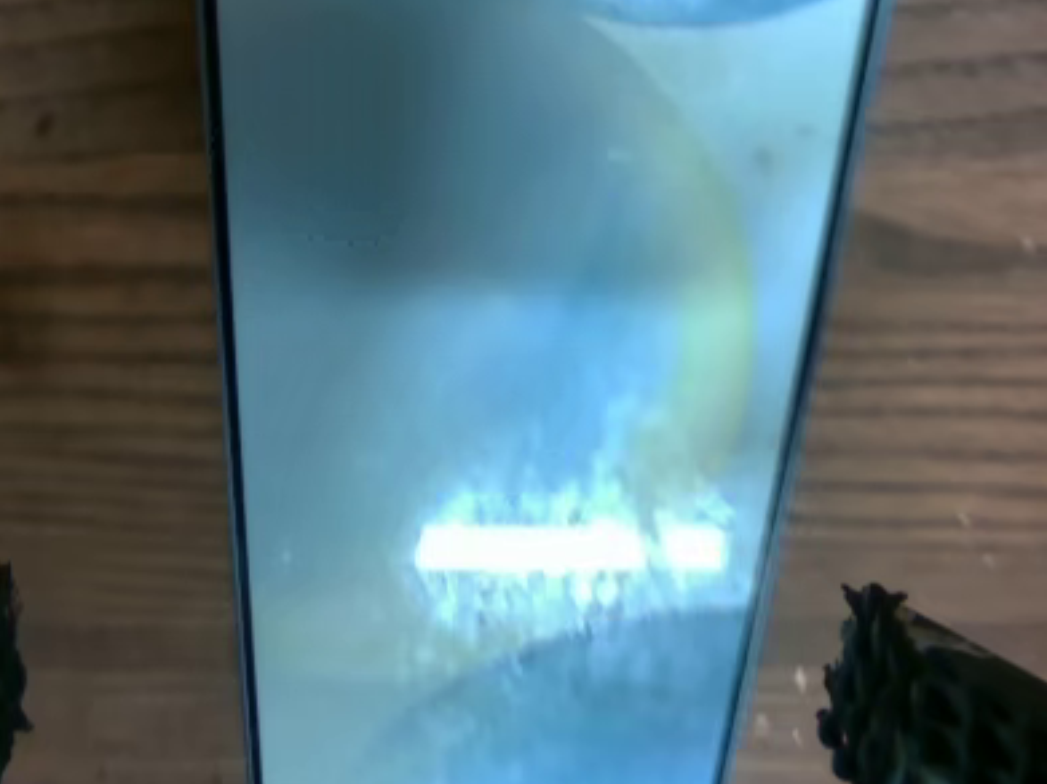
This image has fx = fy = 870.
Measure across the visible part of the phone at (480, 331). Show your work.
Physical size ≈ 7.5 cm
Endpoints: (220, 331), (815, 331)
Size in pixels = 815 - 220 = 595 px
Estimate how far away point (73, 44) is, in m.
0.105
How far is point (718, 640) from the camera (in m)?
0.127
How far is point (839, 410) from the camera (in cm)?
12.3
